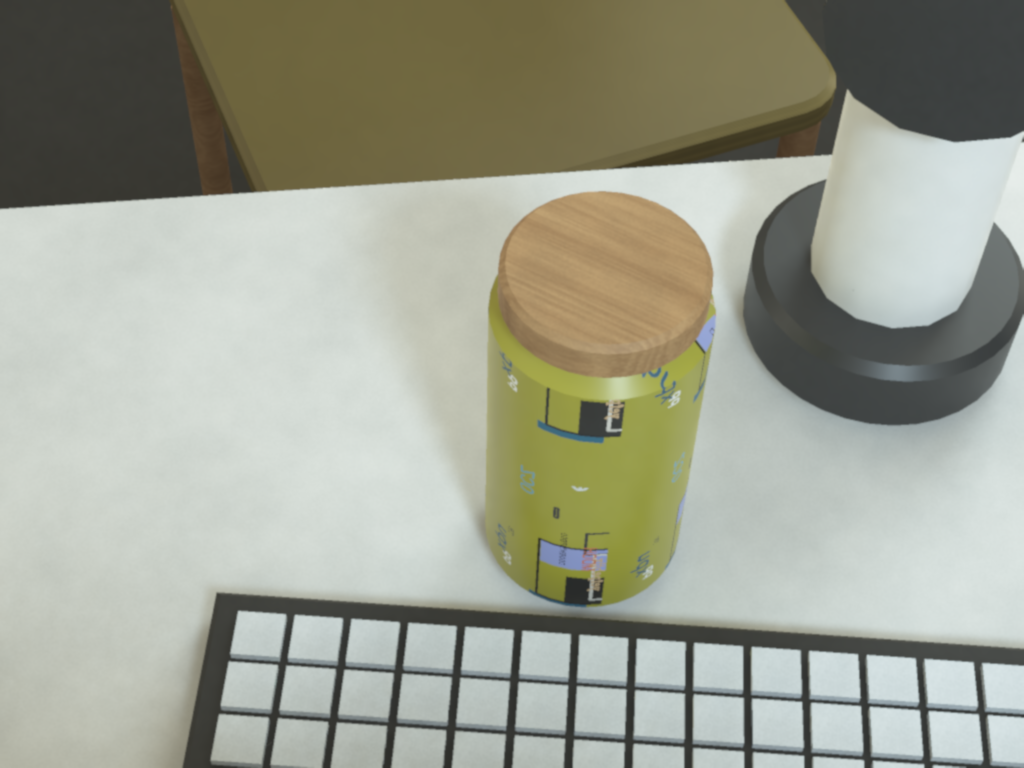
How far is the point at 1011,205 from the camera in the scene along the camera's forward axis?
0.738 m

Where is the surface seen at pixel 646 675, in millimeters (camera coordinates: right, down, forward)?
(44, 95, 584)

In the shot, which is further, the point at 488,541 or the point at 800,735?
the point at 488,541

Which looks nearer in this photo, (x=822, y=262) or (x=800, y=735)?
(x=800, y=735)

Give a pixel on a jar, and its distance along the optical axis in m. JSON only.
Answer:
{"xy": [594, 394], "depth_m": 0.517}

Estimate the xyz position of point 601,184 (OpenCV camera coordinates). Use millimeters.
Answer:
(37, -83, 740)

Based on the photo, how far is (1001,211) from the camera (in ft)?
2.413

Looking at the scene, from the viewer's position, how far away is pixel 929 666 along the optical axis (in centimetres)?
58.8

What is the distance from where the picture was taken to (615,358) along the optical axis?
1.660 feet

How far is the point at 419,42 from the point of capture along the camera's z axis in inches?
52.68

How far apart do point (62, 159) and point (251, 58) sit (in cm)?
63.5

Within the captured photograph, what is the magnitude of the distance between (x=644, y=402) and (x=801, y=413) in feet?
0.542

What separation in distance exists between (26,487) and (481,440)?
0.165 metres

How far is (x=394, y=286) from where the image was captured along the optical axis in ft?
2.312

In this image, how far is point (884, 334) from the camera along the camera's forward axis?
0.650m

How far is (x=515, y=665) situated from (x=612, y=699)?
3.4cm

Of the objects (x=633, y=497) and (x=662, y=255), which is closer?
(x=662, y=255)

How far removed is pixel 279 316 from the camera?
0.694m
